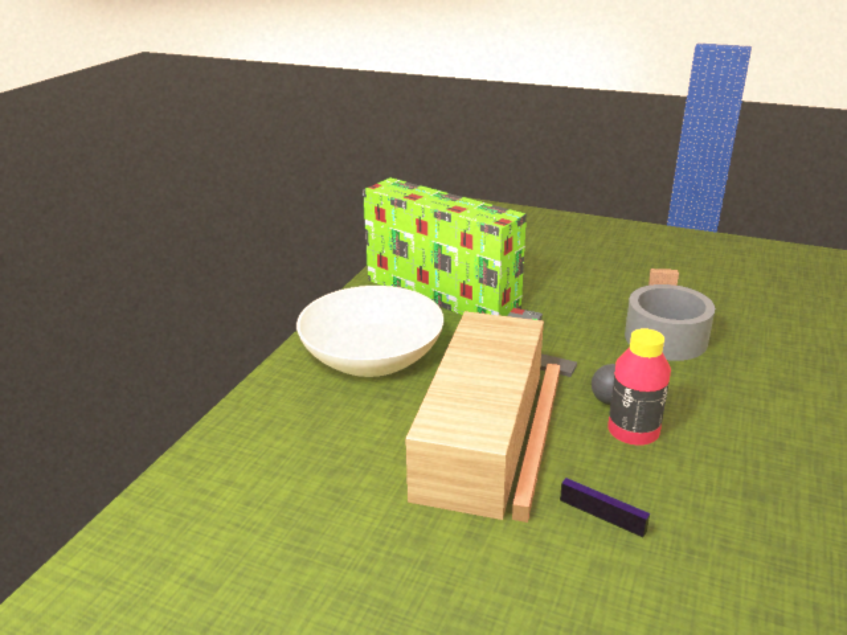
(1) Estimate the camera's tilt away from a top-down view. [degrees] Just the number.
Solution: 60
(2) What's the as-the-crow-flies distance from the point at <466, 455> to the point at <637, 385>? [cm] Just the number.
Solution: 18.8
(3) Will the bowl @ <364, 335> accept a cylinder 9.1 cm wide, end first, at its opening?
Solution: Yes
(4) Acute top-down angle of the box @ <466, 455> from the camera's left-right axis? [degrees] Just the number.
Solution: 74
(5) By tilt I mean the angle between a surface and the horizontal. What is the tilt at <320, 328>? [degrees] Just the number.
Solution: 49
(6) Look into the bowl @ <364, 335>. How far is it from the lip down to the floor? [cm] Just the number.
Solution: 3.7
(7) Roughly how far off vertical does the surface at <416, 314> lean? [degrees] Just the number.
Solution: 37
